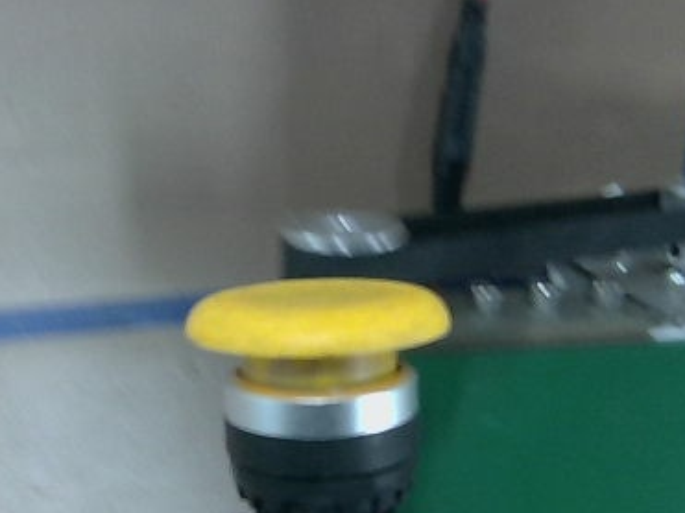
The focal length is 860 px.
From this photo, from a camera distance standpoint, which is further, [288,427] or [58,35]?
[58,35]

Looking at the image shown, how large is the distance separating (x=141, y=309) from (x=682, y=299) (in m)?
0.147

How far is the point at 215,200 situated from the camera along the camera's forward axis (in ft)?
0.811

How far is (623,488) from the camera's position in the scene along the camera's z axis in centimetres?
21.4

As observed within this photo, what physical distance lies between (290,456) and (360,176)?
0.132 metres

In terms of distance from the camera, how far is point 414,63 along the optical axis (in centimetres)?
24.8

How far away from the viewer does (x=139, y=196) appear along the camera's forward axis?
0.243m

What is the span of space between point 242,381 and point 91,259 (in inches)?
4.79

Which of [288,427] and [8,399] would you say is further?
[8,399]

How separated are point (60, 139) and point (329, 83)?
77 mm

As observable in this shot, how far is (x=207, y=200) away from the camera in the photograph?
24.7cm

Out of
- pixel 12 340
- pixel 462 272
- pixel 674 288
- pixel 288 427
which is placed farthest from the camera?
pixel 12 340

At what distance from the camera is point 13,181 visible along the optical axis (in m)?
0.235

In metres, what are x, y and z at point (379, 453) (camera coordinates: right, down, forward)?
(0.006, 0.032, 0.137)

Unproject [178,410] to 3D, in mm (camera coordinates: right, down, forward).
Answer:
(-51, 48, 263)

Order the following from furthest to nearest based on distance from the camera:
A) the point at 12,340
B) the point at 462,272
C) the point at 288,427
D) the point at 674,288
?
1. the point at 12,340
2. the point at 674,288
3. the point at 462,272
4. the point at 288,427

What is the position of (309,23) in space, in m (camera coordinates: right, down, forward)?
(-0.009, -0.064, 0.240)

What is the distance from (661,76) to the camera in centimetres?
26.4

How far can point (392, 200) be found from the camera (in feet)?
0.844

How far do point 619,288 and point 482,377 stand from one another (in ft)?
0.133

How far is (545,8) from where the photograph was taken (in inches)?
9.92
